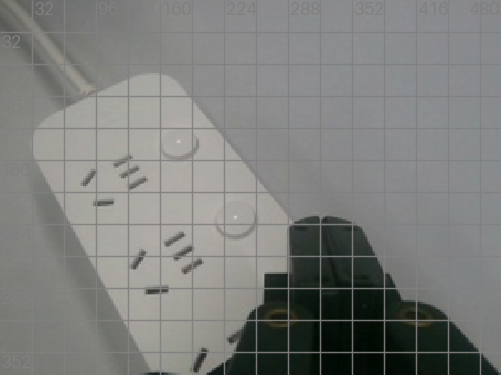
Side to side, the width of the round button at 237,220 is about 0.6 in.
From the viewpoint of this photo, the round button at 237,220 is 5.9 in away.
